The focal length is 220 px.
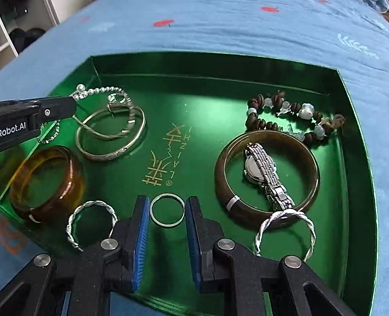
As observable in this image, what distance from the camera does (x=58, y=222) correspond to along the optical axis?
0.141 m

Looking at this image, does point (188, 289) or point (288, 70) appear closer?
point (188, 289)

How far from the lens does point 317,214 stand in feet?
0.432

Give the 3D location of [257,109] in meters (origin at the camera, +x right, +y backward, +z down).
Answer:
(0.057, -0.188, -0.042)

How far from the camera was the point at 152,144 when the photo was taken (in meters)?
0.182

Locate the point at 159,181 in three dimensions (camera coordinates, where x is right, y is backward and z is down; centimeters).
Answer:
(-2.5, -15.9, 1.7)

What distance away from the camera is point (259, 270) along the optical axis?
0.233 feet

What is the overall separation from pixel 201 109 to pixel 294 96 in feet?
0.313

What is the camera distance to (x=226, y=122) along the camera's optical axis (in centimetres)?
18.9

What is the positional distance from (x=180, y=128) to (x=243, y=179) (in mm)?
73

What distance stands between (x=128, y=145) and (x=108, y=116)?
0.057 m

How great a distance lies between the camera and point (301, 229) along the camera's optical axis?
127mm

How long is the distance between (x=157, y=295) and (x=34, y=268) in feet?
0.260

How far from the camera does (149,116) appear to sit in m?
0.203

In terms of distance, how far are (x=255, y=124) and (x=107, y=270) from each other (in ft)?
0.486

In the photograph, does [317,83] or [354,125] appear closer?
[354,125]

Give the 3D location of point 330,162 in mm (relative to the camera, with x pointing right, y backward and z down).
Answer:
(110, -154, 5)

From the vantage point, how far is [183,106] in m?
0.207

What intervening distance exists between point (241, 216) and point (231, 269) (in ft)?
0.206

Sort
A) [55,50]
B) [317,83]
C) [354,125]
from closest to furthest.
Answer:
[354,125], [317,83], [55,50]

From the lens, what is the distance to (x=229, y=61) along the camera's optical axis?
0.208 m

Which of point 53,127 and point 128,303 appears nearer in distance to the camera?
point 128,303

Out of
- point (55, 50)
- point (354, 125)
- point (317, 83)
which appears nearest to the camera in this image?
point (354, 125)
